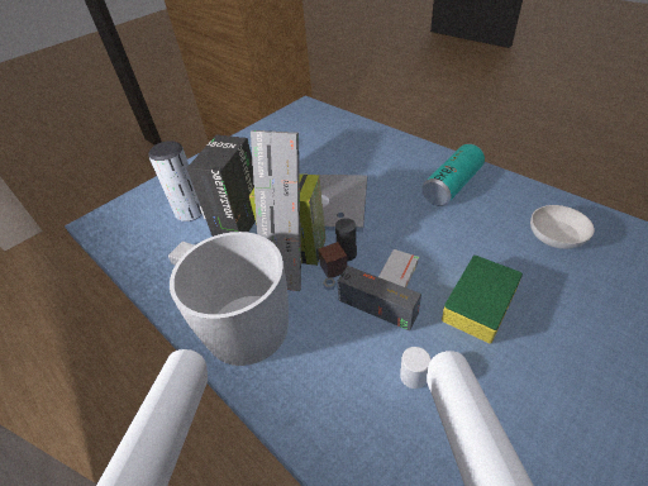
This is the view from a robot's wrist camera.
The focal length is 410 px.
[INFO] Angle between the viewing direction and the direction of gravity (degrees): 45
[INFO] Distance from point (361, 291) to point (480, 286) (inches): 6.0
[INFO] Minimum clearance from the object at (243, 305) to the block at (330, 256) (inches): 2.9
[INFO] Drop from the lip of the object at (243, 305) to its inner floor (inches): 4.5
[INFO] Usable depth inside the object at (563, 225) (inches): 0.8
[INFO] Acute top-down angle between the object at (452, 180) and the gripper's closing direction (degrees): 50
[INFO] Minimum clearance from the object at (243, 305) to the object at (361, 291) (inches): 2.7
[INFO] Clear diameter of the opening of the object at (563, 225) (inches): 3.2
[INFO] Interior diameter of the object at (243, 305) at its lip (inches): 4.7
